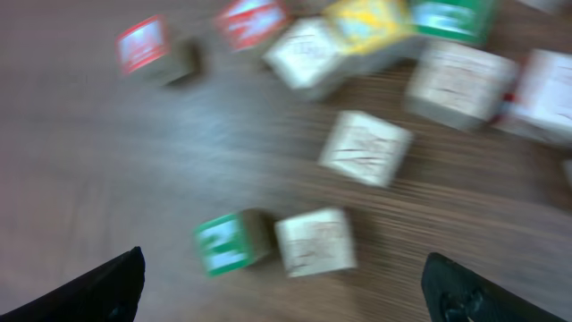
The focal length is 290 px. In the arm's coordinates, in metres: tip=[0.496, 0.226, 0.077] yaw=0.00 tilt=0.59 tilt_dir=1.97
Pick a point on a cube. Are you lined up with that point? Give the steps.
Cube: pixel (368, 142)
Where the gripper would land: (310, 240)
Gap right in the picture ≈ 0.030 m
Gap up in the picture ≈ 0.049 m
Picture right, in the arm's axes = (cos(yaw), sin(yaw)) = (cos(0.00), sin(0.00)) = (1.000, 0.000)
Picture up, in the arm's axes = (-sin(yaw), cos(yaw)) = (0.000, 1.000)
Move = gap right · picture right + gap up · picture up = 0.030 · (1.000, 0.000) + 0.049 · (0.000, 1.000) = (0.030, 0.049) m
Goal = tip + move = (0.496, 0.226) + (0.030, 0.049) = (0.526, 0.275) m
Distance to move = √(0.030² + 0.049²) = 0.057 m
Lined up (within 0.02 m)? 0.057 ≥ 0.02, so no
